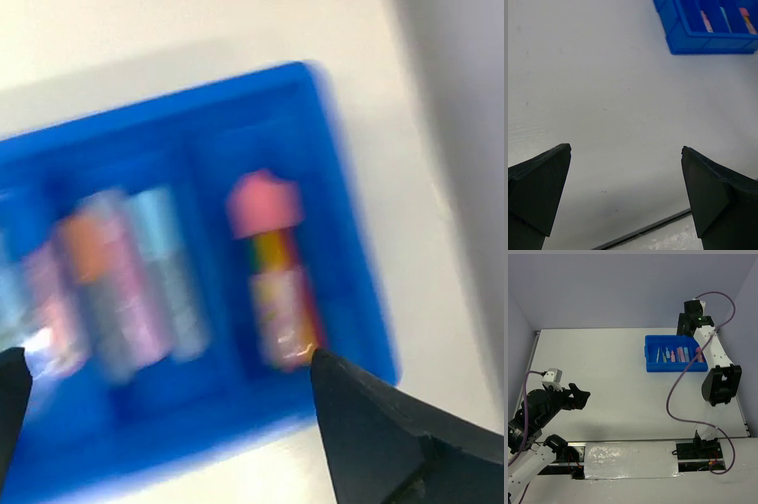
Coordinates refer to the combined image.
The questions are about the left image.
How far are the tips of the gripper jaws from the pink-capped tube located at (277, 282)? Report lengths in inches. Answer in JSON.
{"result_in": 7.1}
